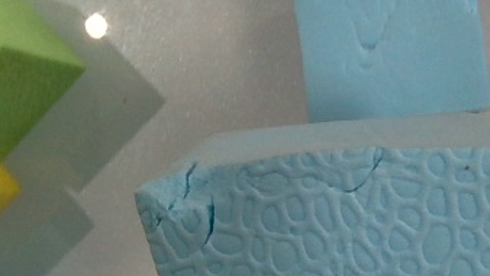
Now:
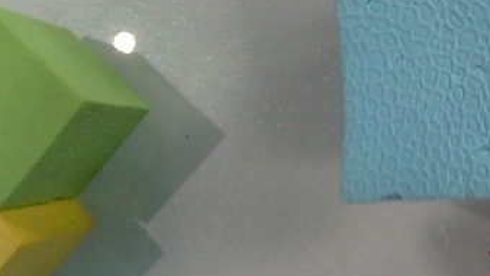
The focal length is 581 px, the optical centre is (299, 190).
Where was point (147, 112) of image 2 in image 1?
[82, 71]
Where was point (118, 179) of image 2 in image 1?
[47, 143]
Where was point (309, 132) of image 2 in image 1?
[256, 101]
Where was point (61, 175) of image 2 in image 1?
out of view
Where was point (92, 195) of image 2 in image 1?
[18, 159]
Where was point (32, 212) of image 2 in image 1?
out of view
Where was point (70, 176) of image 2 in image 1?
out of view
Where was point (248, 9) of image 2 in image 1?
out of view
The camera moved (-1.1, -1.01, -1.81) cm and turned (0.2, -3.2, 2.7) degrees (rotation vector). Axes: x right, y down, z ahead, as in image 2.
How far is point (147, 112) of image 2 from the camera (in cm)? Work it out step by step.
Same point in image 1: (82, 71)
Lens distortion: small
Corrected for the turn = (82, 71) rotated by (-0.2, 3.2, -2.7) degrees = (113, 85)
Parallax in x = 113 − 147 = -34 px
Pixels from centre = 113 − 299 = -186 px
Depth = (focal length × move right − pixels from centre × move ahead) ÷ parallax = (581 × (-1.1) − (-186) × (-1.81)) ÷ (-34) = (-639.1 − 336.66) ÷ (-34) = -975.76 ÷ (-34) = 28.7 cm
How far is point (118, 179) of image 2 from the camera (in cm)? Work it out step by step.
Same point in image 1: (47, 143)
Lens distortion: small
Corrected for the turn = (47, 143) rotated by (-0.2, 3.2, -2.7) degrees = (83, 157)
Parallax in x = 83 − 118 = -35 px
Pixels from centre = 83 − 299 = -216 px
Depth = (focal length × move right − pixels from centre × move ahead) ÷ parallax = (581 × (-1.1) − (-216) × (-1.81)) ÷ (-35) = (-639.1 − 390.96) ÷ (-35) = -1030.06 ÷ (-35) = 29.4 cm
